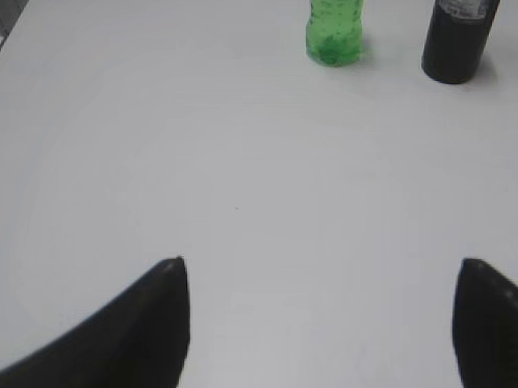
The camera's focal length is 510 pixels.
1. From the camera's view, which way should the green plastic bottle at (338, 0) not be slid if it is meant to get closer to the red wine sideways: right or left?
left
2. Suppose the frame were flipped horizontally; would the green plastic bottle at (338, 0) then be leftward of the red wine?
no
